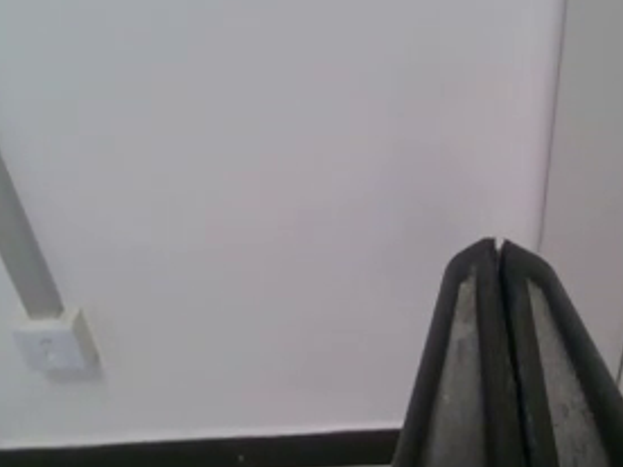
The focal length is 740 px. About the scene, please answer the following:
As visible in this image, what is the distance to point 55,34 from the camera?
80.1 centimetres

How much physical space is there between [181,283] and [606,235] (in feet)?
1.765

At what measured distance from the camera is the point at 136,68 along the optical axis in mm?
811

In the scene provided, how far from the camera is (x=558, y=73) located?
77.4 centimetres

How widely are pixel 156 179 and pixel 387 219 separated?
0.265 meters

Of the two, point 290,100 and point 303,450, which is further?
point 303,450

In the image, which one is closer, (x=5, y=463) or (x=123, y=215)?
(x=123, y=215)

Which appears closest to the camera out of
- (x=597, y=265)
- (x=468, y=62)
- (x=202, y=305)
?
(x=597, y=265)

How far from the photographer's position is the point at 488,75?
30.87 inches

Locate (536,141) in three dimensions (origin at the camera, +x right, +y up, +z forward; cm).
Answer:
(25.5, 10.6, 81.5)

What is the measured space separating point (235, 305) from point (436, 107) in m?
0.364

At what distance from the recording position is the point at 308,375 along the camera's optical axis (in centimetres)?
102.7

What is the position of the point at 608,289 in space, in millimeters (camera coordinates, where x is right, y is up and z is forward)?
(260, -48, 612)

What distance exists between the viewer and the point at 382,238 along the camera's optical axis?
899 mm

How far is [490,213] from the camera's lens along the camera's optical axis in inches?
34.17

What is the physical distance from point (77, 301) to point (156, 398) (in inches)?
7.29

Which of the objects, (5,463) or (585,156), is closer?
(585,156)

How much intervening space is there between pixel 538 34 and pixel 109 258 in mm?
562

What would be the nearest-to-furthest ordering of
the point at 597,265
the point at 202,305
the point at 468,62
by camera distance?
1. the point at 597,265
2. the point at 468,62
3. the point at 202,305

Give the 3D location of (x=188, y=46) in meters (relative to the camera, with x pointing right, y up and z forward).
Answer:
(-0.119, 0.189, 0.796)

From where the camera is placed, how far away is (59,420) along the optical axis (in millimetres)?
1094

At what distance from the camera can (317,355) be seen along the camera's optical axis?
1.005 m

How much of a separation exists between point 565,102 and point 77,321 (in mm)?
647
